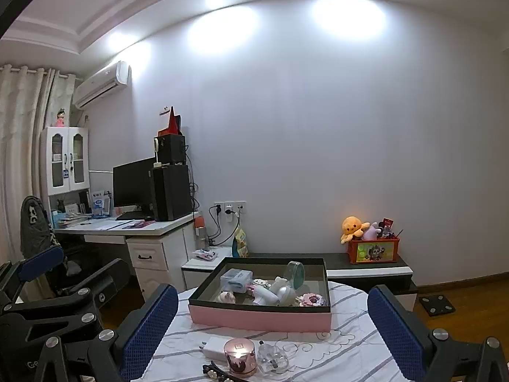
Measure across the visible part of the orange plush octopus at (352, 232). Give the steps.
Real span ≈ 15.1 cm
Edges: (349, 241), (358, 218)
Apparent span = √((358 − 349)² + (241 − 218)²) = 25 px
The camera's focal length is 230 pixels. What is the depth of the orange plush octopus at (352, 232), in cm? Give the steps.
Depth = focal length × real span ÷ apparent span = 230 × 15.1 ÷ 25 = 138.9 cm
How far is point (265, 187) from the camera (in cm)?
153.9
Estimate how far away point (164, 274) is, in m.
1.226
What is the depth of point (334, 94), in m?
1.324
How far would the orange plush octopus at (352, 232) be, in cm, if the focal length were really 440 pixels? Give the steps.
Depth = focal length × real span ÷ apparent span = 440 × 15.1 ÷ 25 = 265.8 cm
